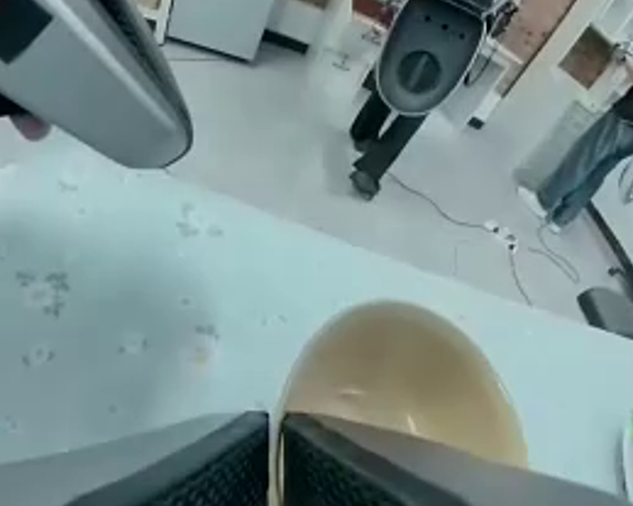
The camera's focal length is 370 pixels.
Estimate the distance that separates the spot at pixel (x=587, y=143) and the spot at pixel (x=428, y=133). Give it in mm. No need to be exact.
Answer: About 1169 millimetres.
Estimate the distance that separates the spot at pixel (x=152, y=309) and the spot at pixel (x=108, y=147). Give it in mm. No need to be exact.
Answer: About 92 millimetres.
Estimate the distance that separates the spot at pixel (x=421, y=353) and the spot at pixel (x=230, y=62). Give it in mm. No need to be exact.
Answer: About 2265 millimetres.
Please tell me the depth of the spot at pixel (x=152, y=309) as seen from the camera. Give it in mm. No need to be exact.
Answer: About 172 millimetres.
Depth difference? the spot at pixel (x=587, y=143) vs. the spot at pixel (x=108, y=147). Give it in mm. No need to be exact.
Answer: About 2205 millimetres.
The spot at pixel (x=428, y=133) and the spot at pixel (x=230, y=62): which of them is farther from the lens?
Answer: The spot at pixel (x=428, y=133).
what depth is the spot at pixel (x=509, y=343) at
Give it in mm. No need to be exact.
Answer: About 274 millimetres.
How much distance separates the camera from the spot at pixel (x=421, y=353), in mm? No need to be exact.
Answer: About 149 millimetres.
